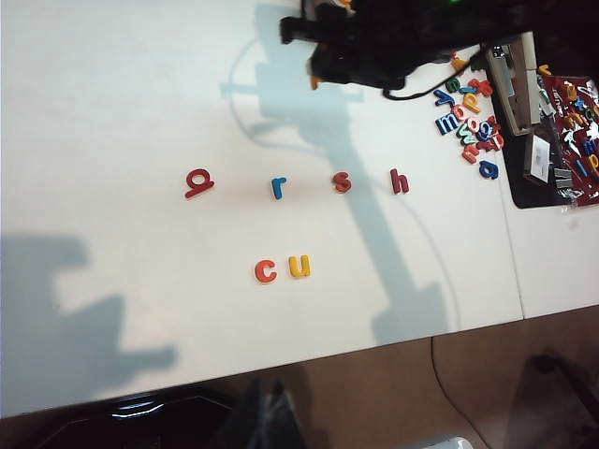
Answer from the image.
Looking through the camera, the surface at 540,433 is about 159 cm away.
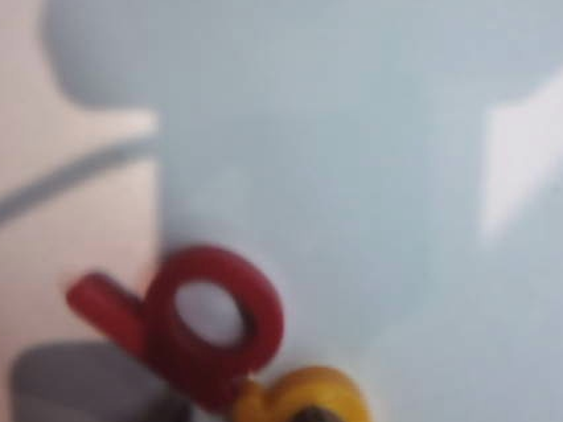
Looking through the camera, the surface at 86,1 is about 9 cm away.
